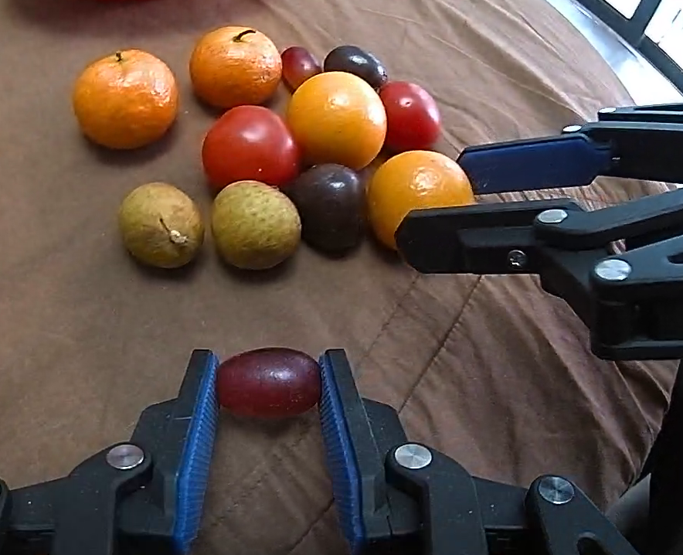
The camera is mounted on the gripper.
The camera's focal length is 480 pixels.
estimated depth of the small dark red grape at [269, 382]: 115 millimetres
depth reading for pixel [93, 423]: 118 millimetres
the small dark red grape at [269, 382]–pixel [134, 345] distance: 47 millimetres
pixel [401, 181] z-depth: 156 millimetres
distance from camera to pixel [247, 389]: 114 millimetres
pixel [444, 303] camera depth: 167 millimetres
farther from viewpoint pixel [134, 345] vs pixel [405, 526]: pixel [134, 345]
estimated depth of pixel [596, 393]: 164 millimetres
